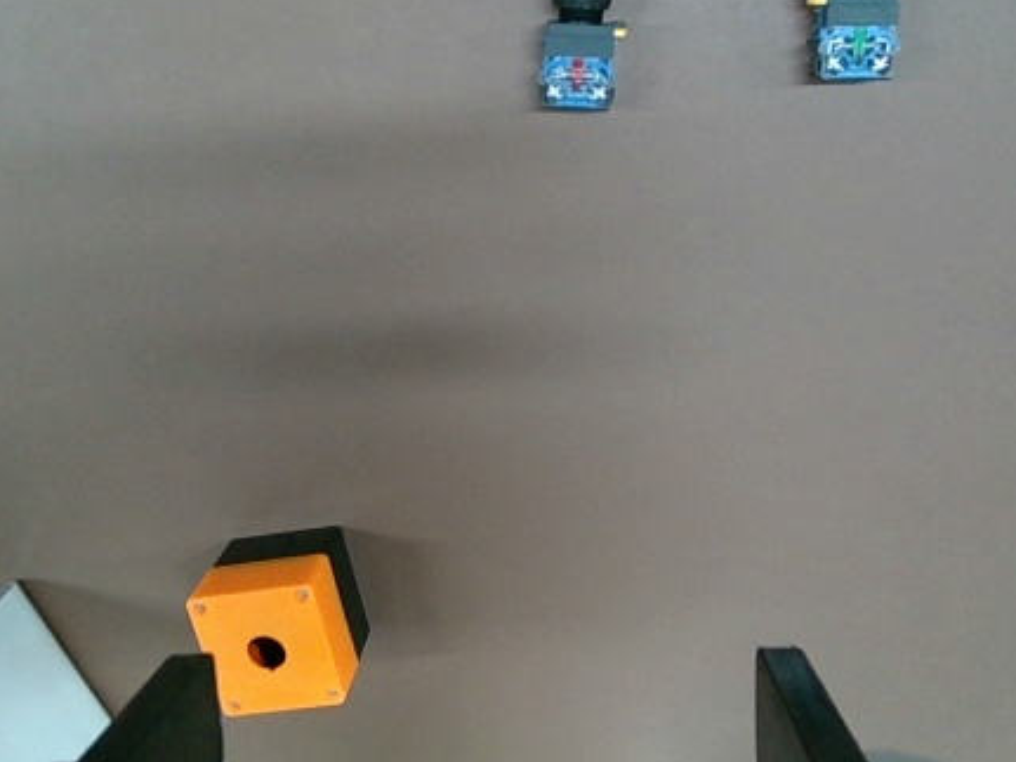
[request] The orange box width in centimetres? Roughly is fine. Answer in JSON.
[reply] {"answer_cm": 9}
[request] I need to know which of the orange box and the red-capped button is farther from the camera. Answer in JSON.
[reply] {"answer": "orange box"}
